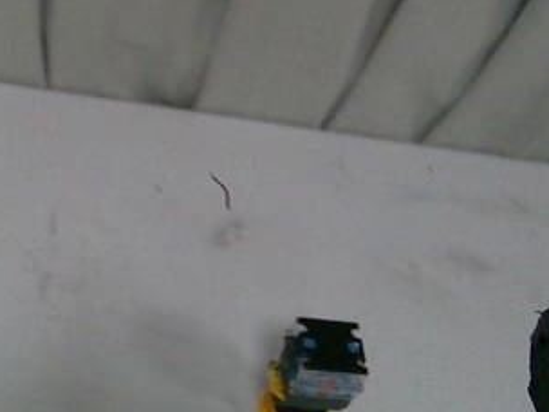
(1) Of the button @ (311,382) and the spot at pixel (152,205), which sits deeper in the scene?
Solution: the spot at pixel (152,205)
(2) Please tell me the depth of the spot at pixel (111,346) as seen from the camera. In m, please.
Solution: 0.412 metres
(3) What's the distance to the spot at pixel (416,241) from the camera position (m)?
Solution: 0.542 metres
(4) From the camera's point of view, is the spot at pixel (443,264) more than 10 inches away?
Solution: yes
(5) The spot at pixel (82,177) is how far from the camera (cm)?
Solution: 49.7 centimetres
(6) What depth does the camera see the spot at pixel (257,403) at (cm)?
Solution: 41.3 centimetres
